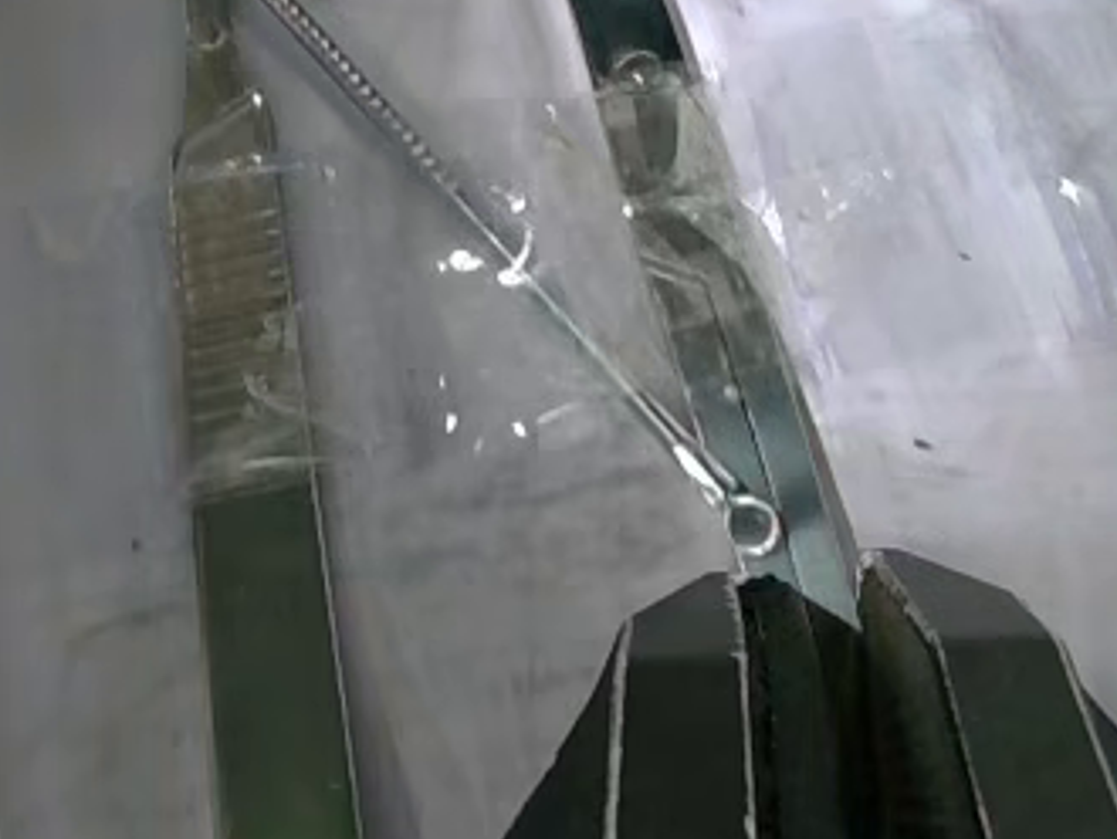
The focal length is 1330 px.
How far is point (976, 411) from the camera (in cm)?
12.5
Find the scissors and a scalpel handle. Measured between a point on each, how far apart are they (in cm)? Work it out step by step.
Scissors: pixel (682, 265), depth: about 12.8 cm
Scalpel handle: pixel (269, 637), depth: about 11.4 cm
Offset in the image plane: about 5.0 cm
Depth offset = 12.8 - 11.4 = 1.4 cm
Total distance = sqrt(offset in the image plane^2 + depth offset^2) = sqrt(5.0^2 + 1.4^2) = 5.2 cm
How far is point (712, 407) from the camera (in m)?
0.12
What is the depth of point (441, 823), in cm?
11.1
